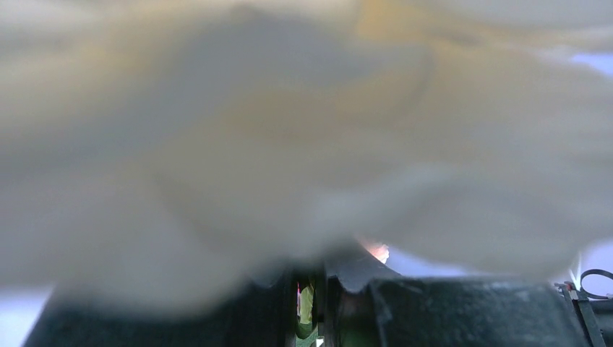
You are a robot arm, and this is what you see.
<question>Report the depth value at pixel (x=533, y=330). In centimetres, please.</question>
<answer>3.0 cm</answer>
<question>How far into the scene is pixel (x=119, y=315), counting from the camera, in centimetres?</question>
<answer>3.1 cm</answer>
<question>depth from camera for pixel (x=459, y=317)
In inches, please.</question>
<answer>1.3 in</answer>
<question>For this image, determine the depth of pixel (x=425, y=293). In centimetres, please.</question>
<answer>4.0 cm</answer>
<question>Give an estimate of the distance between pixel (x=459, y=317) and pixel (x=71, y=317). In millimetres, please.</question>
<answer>40 mm</answer>
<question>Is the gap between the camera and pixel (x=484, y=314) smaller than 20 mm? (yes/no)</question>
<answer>no</answer>
